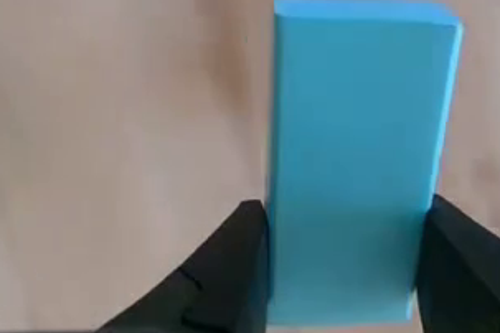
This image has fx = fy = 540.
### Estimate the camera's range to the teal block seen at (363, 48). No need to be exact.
8 cm.

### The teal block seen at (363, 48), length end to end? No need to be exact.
6 cm.

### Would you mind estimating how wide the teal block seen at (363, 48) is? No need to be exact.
3 cm.

